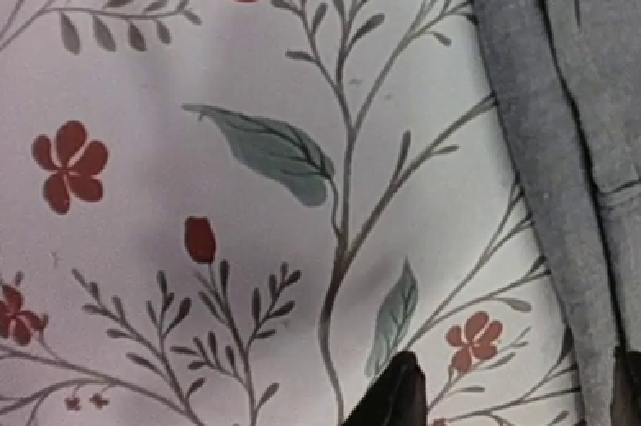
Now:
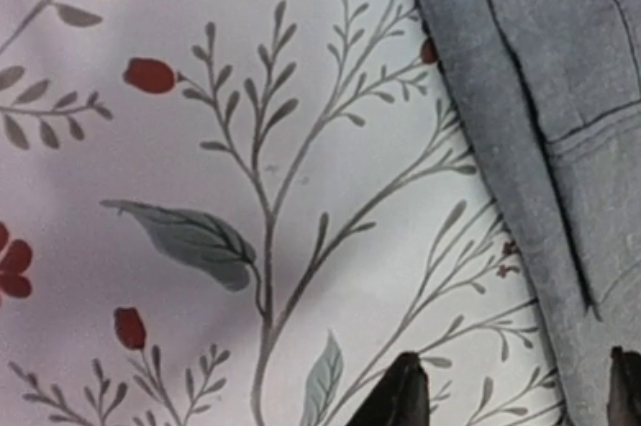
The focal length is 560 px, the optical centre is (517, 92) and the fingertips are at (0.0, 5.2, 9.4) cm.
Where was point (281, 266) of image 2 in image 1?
[359, 183]
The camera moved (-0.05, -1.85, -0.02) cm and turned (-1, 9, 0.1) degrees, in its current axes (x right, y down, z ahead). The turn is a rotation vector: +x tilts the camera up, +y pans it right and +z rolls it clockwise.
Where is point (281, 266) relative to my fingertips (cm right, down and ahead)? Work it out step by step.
Same point in image 1: (359, 183)
Lens distortion: too large to triangulate
Estimated depth ≈ 10.2 cm
Right of the camera ≈ -4.8 cm
Down from the camera ≈ 3.5 cm
Offset = (right, down, depth) − fingertips = (-4.8, 3.5, 10.2) − (0.0, 5.2, 9.4) = (-4.8, -1.7, 0.8) cm
Between the fingers? maybe
